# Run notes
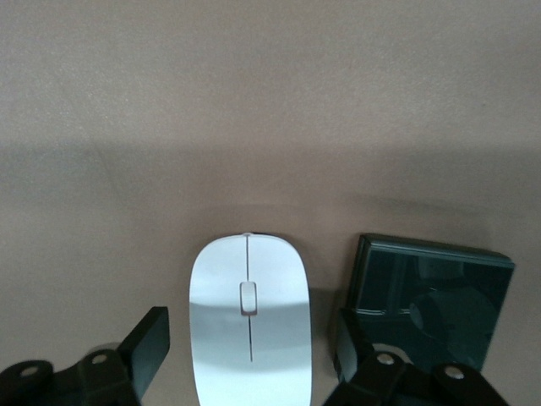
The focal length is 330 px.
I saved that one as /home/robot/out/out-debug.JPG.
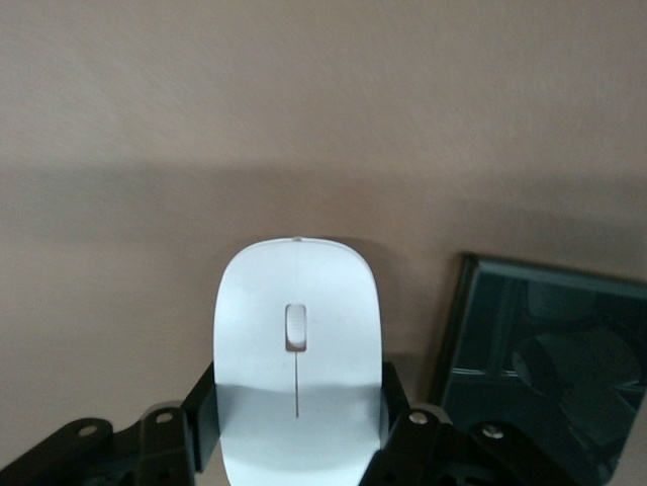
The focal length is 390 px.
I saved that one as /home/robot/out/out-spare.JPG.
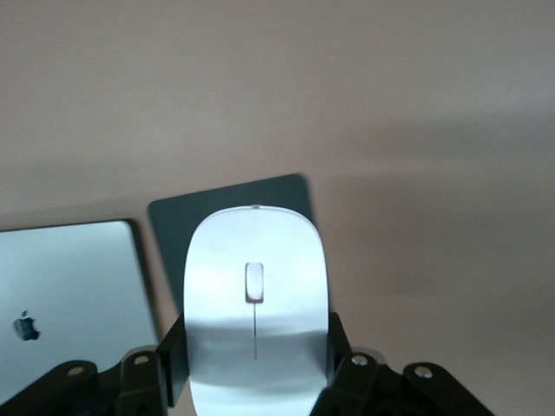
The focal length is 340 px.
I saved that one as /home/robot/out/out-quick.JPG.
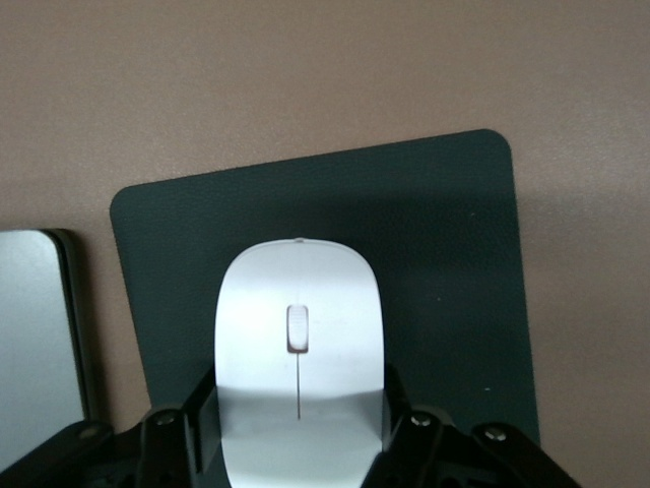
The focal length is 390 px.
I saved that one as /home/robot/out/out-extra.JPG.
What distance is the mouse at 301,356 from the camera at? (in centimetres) 12.4 centimetres
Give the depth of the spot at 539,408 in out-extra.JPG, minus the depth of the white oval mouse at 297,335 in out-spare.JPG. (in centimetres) 4.0 centimetres
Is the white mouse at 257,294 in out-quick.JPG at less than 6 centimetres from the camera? no
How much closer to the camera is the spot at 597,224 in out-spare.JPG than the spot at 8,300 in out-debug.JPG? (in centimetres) 2.5 centimetres
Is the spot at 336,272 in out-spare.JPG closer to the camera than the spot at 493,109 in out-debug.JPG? yes
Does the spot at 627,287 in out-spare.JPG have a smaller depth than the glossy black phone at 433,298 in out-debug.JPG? yes
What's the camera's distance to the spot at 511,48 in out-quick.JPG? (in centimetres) 26.6 centimetres
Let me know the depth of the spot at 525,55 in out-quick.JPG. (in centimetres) 26.6 centimetres
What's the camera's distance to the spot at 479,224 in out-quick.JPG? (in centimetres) 30.0 centimetres
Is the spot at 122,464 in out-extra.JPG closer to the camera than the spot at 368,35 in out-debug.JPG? yes
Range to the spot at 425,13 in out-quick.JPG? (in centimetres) 26.7 centimetres
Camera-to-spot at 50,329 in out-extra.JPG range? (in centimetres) 15.1 centimetres
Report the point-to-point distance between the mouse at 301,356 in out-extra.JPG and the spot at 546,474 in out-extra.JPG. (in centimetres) 7.1 centimetres
